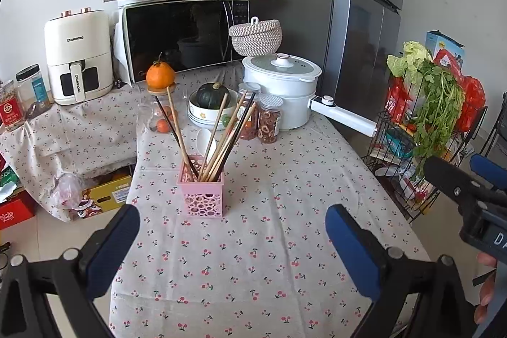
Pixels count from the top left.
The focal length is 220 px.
Prompt: Could you tell me the width of the squash at x=210, y=95?
Response: 0.080 metres.

Prompt: How far away from the viewer does the microwave at x=184, y=29 sit?
Response: 0.632 metres.

